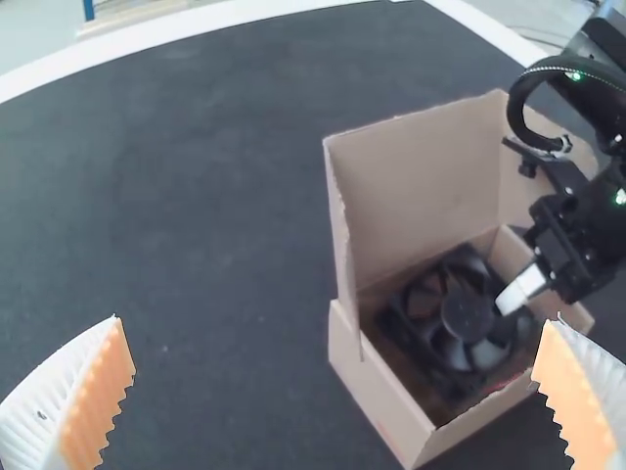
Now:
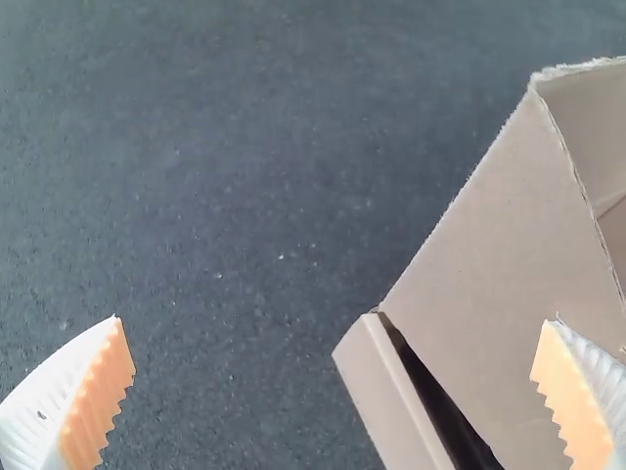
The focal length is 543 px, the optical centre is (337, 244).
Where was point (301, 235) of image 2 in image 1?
[308, 296]
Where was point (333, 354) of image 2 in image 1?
[329, 360]
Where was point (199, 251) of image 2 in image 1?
[248, 307]
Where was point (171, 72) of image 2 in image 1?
[222, 213]
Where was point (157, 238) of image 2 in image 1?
[223, 302]
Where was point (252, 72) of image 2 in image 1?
[272, 211]
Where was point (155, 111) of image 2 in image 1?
[214, 235]
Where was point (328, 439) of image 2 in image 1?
[329, 401]
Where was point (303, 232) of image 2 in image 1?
[309, 295]
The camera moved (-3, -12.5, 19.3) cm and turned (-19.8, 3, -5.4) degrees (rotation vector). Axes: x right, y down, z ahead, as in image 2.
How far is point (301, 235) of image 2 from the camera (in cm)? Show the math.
Same point in image 1: (308, 296)
Lens distortion: small
Corrected for the turn = (308, 296) rotated by (19.8, -3, 5.4) degrees = (282, 101)
Shift in y = 101 - 235 = -134 px
Pixels from centre = 101 - 244 = -143 px
Depth = (focal length × move down - pixels from centre × move ahead) / shift = (543 × (-12.5) - (-143) × 19.3) / (-134) = (-6787.5 - (-2759.9)) / (-134) = -4027.6 / (-134) = 30.1 cm
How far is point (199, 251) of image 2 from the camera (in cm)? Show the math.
Same point in image 1: (248, 307)
Lens distortion: small
Corrected for the turn = (248, 307) rotated by (19.8, -3, 5.4) degrees = (219, 106)
Shift in y = 106 - 251 = -145 px
Pixels from centre = 106 - 244 = -138 px
Depth = (focal length × move down - pixels from centre × move ahead) / shift = (543 × (-12.5) - (-138) × 19.3) / (-145) = (-6787.5 - (-2663.4)) / (-145) = -4124.1 / (-145) = 28.4 cm
